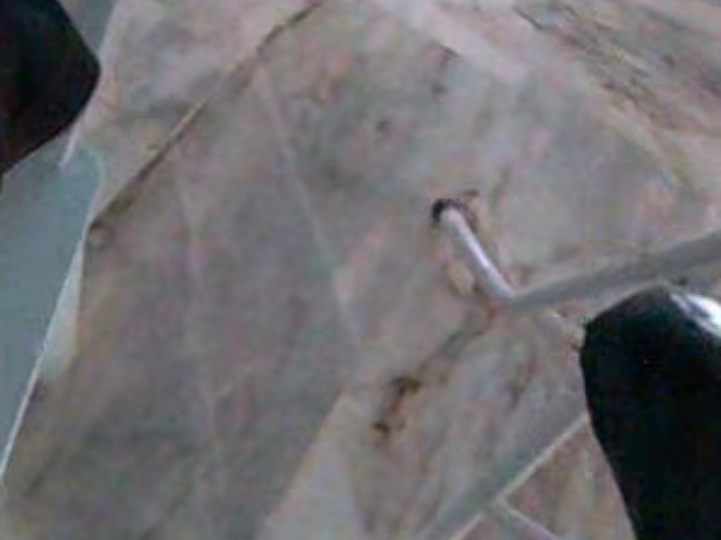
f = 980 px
How far is it from the surface at (347, 286) over to the surface at (441, 216)? (Unit: mm) Answer in a sentence.
=> The straight-line distance between the surface at (347, 286) and the surface at (441, 216) is 160 millimetres.
Can you see whether the surface at (593, 223) or the surface at (296, 432) is farther from the camera? Answer in a sentence.
=> In this photo, of the surface at (593, 223) and the surface at (296, 432), the more distant one is the surface at (593, 223).
What's the camera's distance to the surface at (272, 115)? (Unit: mm) Answer in a sentence.
=> The surface at (272, 115) appears at a camera distance of 1130 millimetres.
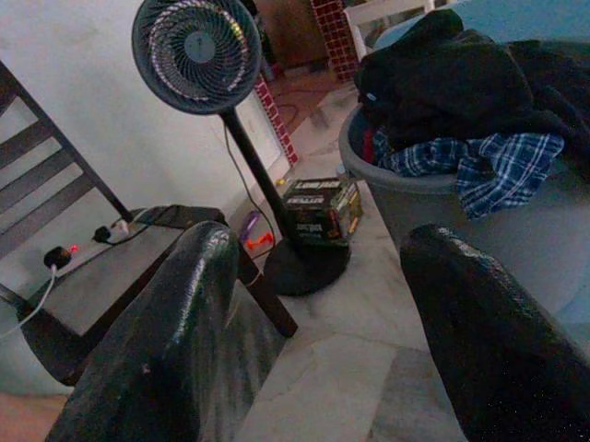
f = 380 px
How far is it from the surface at (222, 243) over to the surface at (349, 186)? (Unit: mm) Answer in a sentence.
=> The straight-line distance between the surface at (222, 243) and the surface at (349, 186) is 1104 millimetres.
Can you see whether the surface at (502, 92) or the surface at (349, 186) is farther from the camera? Answer in a sentence.
=> In this photo, of the surface at (502, 92) and the surface at (349, 186), the more distant one is the surface at (349, 186).
What's the camera's distance to the surface at (222, 243)? (Unit: mm) Answer in a sentence.
=> The surface at (222, 243) appears at a camera distance of 91 millimetres.
